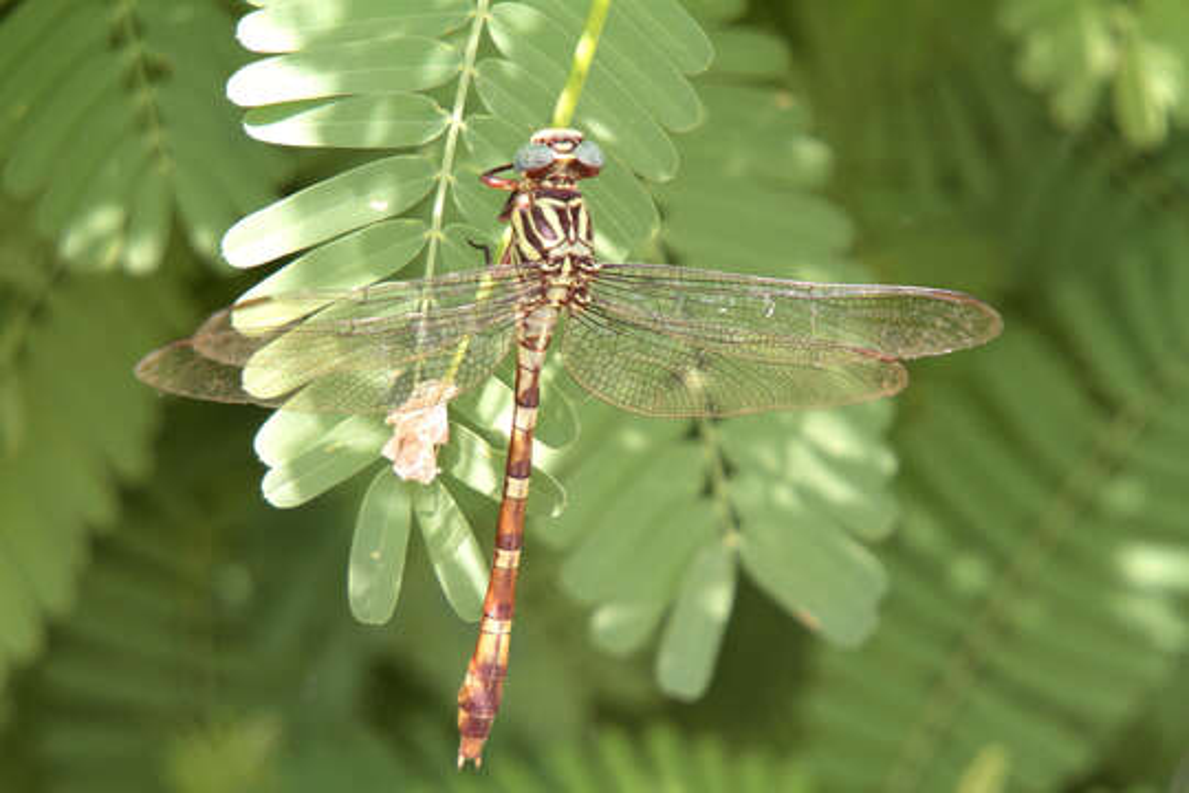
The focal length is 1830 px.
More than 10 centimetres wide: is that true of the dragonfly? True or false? false
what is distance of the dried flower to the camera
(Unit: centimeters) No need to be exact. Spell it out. thirteen centimetres
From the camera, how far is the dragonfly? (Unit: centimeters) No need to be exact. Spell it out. fifteen centimetres
